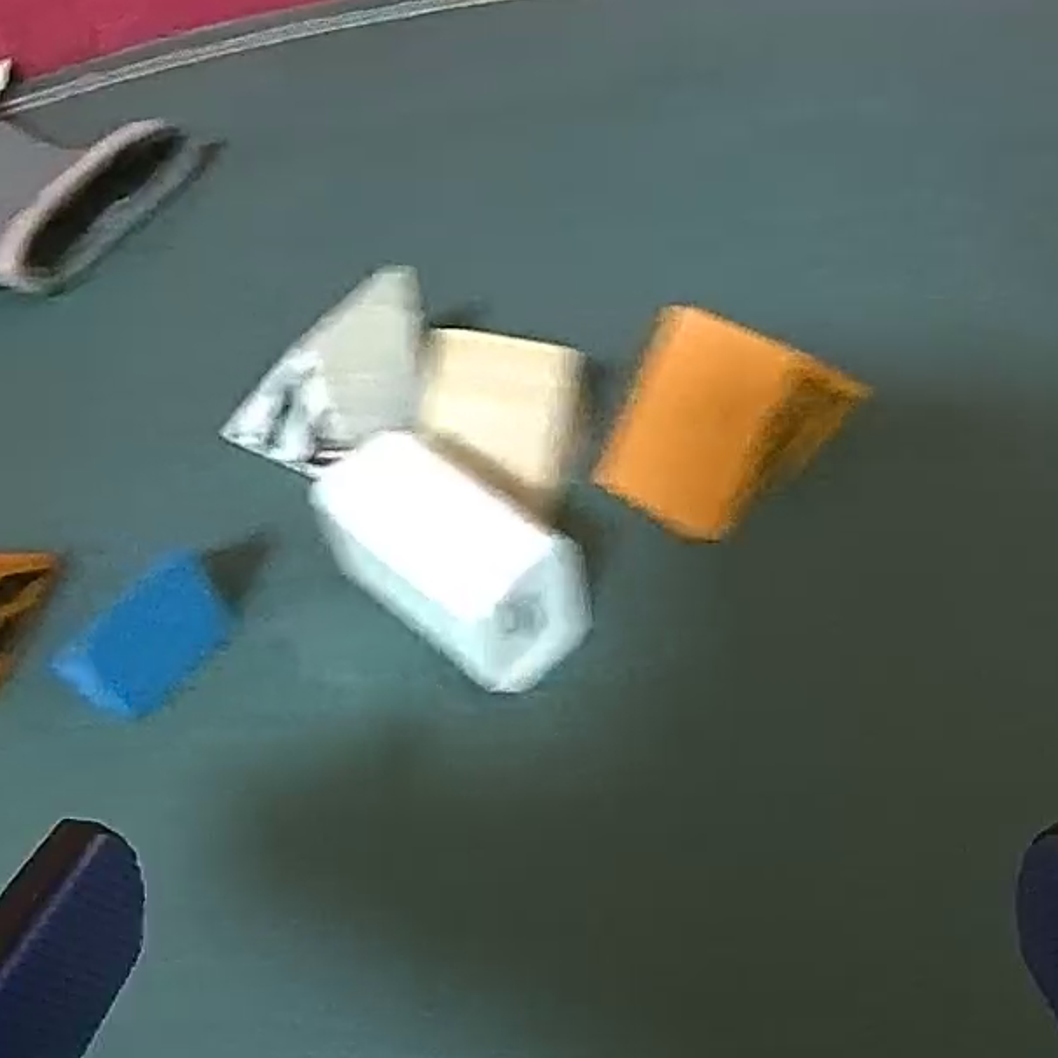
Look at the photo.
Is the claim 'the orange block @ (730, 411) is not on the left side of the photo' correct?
yes
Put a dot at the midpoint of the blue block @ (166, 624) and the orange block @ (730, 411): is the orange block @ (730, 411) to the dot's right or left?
right
